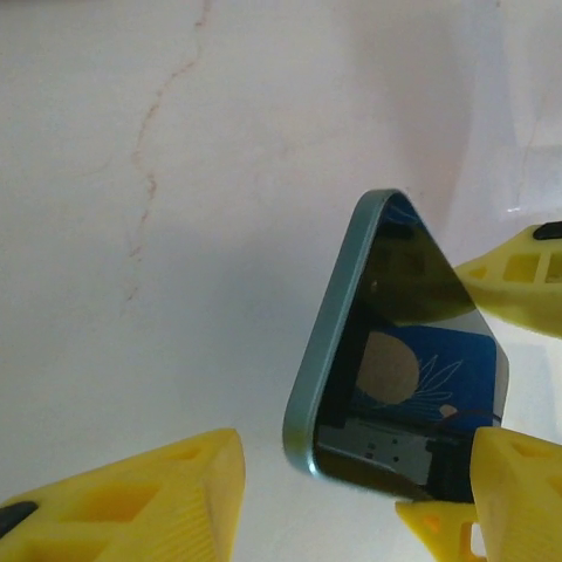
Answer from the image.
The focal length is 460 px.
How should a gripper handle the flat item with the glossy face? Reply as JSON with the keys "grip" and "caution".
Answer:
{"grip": "hold it gently by its edges", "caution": "avoid squeezing hard or scratching the shiny face"}
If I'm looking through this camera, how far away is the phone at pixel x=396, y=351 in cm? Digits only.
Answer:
13.2
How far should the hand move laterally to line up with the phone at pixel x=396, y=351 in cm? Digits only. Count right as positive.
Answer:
1.2
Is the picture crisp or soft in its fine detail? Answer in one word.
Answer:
Soft
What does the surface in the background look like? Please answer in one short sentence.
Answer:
It is a pale, whitish surface with thin reddish-brown vein-like lines.
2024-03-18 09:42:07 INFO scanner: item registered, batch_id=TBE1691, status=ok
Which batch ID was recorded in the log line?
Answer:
TBE1691
